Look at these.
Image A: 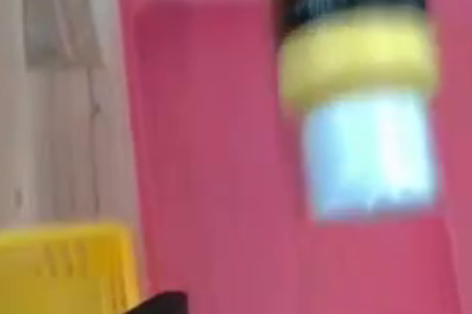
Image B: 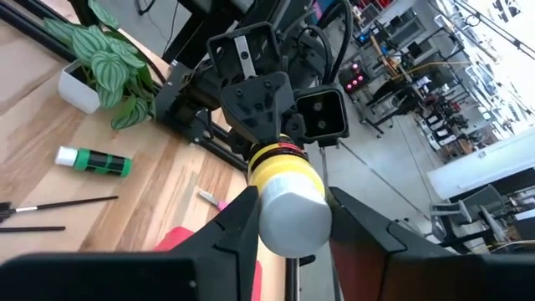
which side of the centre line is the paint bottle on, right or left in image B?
left
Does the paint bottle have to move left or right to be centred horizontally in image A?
left
